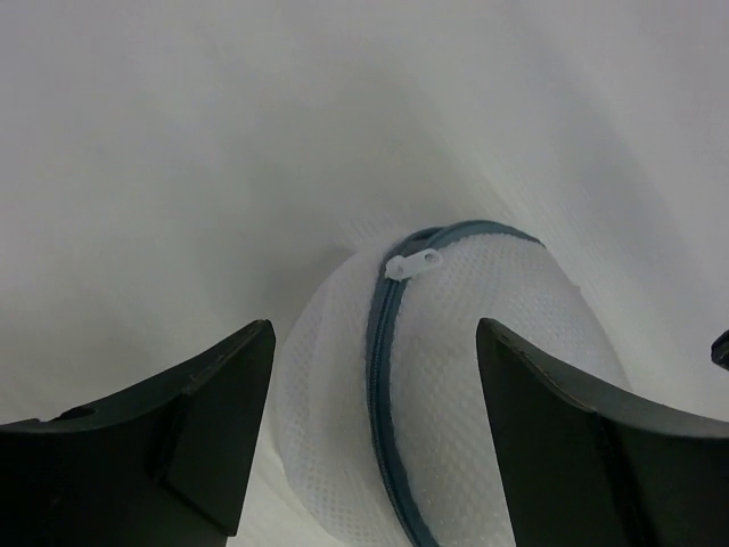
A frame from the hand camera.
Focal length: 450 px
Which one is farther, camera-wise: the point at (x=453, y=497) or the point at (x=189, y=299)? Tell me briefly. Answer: Farther: the point at (x=189, y=299)
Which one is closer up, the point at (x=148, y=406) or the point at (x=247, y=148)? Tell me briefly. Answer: the point at (x=148, y=406)
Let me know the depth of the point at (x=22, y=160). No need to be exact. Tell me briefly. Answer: 224 millimeters.
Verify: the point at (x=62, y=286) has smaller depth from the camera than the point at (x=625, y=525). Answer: no
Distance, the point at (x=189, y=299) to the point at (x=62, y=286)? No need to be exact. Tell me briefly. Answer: Looks like 62 millimeters.
